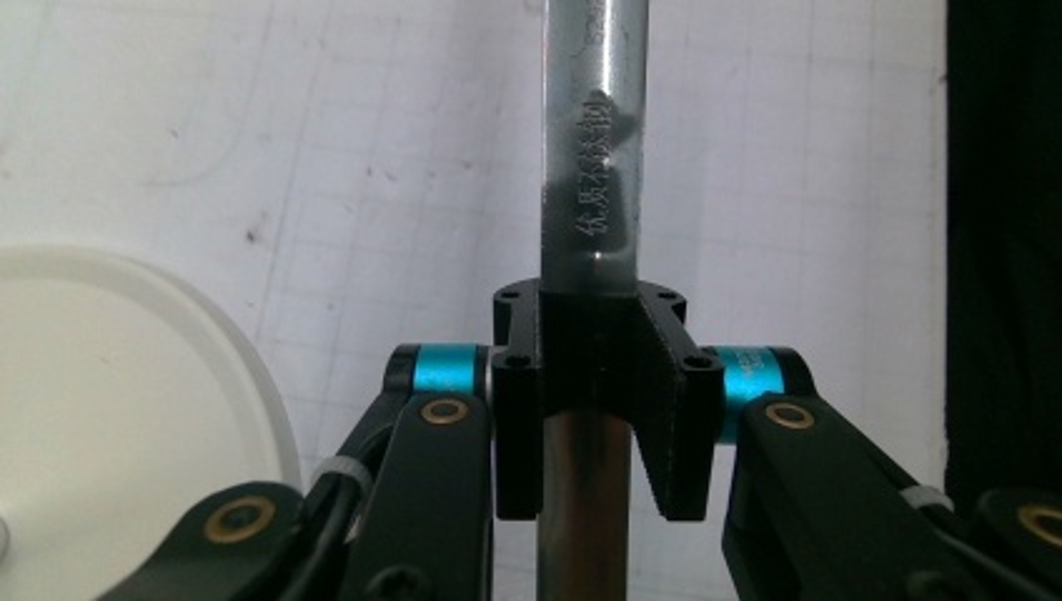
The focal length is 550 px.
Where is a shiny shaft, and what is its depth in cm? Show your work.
Position in the image: (594, 28)
Edges: (545, 146), (640, 148)
Size in the image = sqrt((640 - 545)^2 + (148 - 146)^2) = 95 px
True size: about 1.7 cm
Distance from the camera = focal length * true size / size in the image = 550 * 1.7 / 95 = 9.8 cm
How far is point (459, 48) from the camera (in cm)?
21.7
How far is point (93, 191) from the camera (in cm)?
22.0
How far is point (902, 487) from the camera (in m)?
0.06
